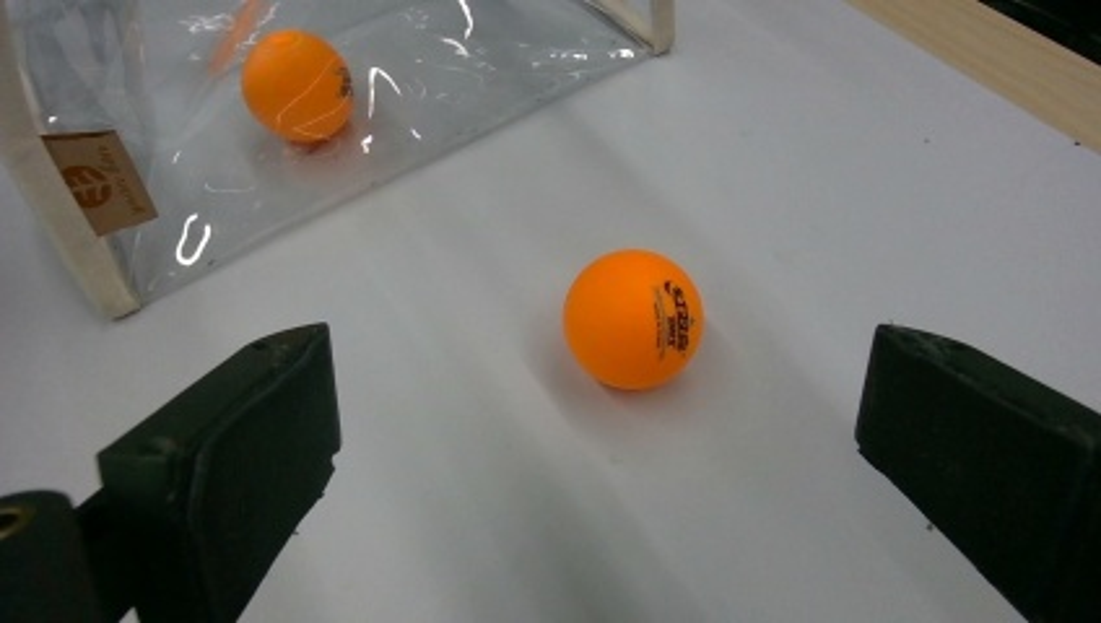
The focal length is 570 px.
Let me know the length of the label tag. I need it in inches. -> 1.2 inches.
How far off is the label tag at (99, 188) from the ball at (634, 320) (inches)? -> 6.5 inches.
width check, the ball vs 1 inch: is it wider -> Yes.
In this image, which is closer: the label tag or the ball? -> The ball.
